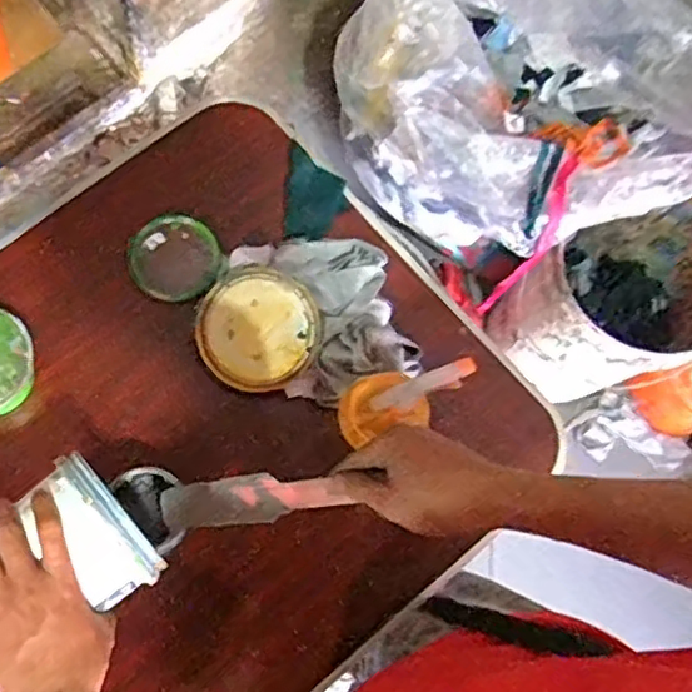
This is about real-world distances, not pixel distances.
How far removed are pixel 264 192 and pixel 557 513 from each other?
1.797 feet

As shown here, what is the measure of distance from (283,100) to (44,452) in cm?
112.8

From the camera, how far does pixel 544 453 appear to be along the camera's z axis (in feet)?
2.70

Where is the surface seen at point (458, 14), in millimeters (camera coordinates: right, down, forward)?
(176, -558, 1358)

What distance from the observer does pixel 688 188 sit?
3.964ft

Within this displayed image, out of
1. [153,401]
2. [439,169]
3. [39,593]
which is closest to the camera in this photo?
[39,593]

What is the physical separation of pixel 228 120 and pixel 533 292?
0.67m

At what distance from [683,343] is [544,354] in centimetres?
21.6

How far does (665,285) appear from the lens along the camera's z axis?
52.72 inches

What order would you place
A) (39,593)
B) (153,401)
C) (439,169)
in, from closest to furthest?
(39,593)
(153,401)
(439,169)

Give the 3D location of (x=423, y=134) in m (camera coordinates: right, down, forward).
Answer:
(0.113, -0.338, 1.270)

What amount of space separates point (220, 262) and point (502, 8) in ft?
2.59

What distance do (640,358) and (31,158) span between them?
1180mm

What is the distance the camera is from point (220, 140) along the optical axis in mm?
889

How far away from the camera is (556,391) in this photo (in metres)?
1.46

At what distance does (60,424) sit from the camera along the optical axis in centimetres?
75.3

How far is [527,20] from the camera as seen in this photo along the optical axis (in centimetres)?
132.7

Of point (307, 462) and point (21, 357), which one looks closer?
point (21, 357)

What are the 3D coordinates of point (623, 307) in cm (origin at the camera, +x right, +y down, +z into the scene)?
(47.6, -6.1, 143.2)

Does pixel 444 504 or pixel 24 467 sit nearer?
pixel 444 504

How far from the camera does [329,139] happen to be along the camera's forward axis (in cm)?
170.3

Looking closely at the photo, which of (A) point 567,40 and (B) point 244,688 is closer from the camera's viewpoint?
(B) point 244,688

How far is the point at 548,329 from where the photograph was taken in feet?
4.47
